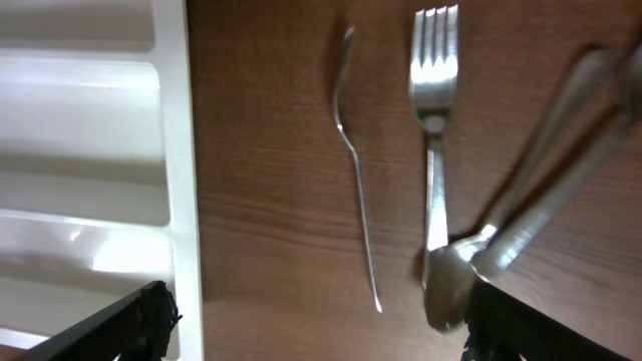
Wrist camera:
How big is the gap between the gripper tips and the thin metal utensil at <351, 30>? I'd put it at 0.168 metres.
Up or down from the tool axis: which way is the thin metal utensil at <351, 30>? It's up in the gripper's frame.
